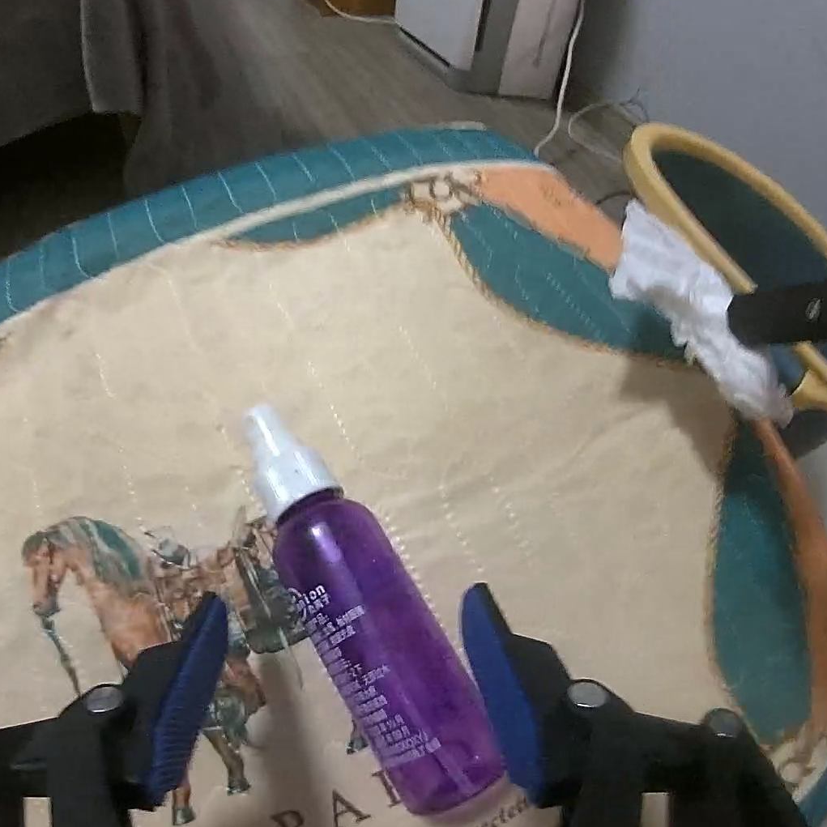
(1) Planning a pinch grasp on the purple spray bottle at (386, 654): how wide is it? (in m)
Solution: 0.031 m
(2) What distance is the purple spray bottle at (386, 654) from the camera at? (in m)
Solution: 0.112 m
